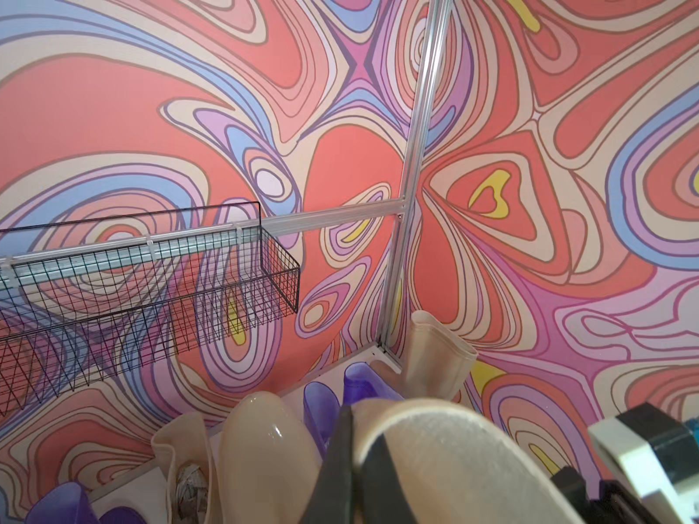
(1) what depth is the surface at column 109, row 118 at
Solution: 15.9in, roughly.
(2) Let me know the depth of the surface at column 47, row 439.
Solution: Estimated at 20.0in.
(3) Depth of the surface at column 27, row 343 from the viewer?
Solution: That's 17.5in.
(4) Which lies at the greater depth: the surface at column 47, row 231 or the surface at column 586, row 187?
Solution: The surface at column 586, row 187 is further away.
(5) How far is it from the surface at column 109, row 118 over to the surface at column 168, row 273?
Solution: roughly 9.3in
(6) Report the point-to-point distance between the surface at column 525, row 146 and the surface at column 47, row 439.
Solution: About 38.4in, straight-line.
